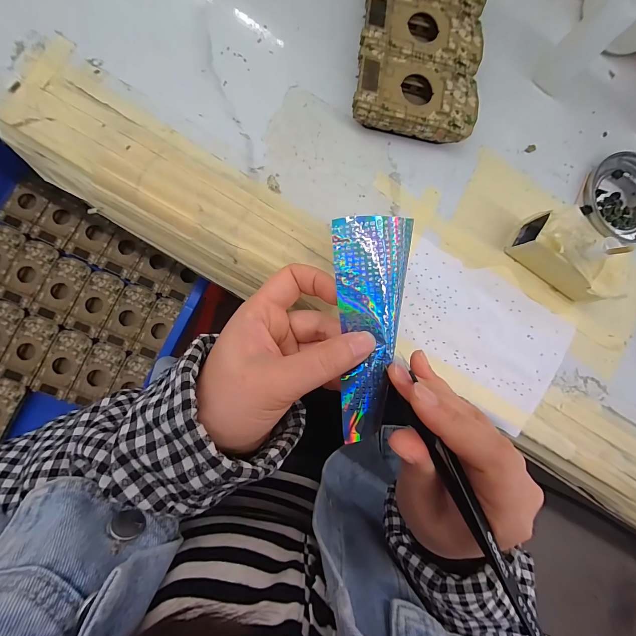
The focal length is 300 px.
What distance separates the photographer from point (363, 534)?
248 mm

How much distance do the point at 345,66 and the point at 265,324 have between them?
22.4cm

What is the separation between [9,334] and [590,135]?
735mm

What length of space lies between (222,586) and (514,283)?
0.29 metres

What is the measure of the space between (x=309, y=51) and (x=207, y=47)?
7.8 centimetres

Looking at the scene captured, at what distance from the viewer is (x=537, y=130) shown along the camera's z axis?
264 mm

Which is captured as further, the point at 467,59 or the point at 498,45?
the point at 498,45

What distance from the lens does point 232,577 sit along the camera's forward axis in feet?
0.56

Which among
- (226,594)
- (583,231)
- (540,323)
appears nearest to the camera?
(226,594)

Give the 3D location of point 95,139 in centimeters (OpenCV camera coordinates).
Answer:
(-15.5, -12.4, 20.8)

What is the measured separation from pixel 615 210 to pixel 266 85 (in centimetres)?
31.8

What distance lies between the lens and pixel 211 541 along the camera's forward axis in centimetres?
18.6

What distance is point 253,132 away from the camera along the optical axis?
229 mm

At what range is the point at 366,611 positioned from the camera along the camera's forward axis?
0.19m

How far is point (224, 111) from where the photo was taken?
0.23m

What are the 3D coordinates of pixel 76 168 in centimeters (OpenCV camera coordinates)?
(-16.9, -10.5, 21.0)

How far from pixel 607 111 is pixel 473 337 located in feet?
0.83

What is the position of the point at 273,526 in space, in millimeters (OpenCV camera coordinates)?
(-32, 152, 219)

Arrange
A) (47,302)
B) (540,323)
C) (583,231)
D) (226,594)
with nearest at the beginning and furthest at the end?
(226,594) → (583,231) → (540,323) → (47,302)

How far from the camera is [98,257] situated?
0.46 meters

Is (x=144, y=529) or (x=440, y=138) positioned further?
(x=440, y=138)

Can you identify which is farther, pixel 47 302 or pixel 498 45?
pixel 47 302

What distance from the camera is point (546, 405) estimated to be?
0.820 feet
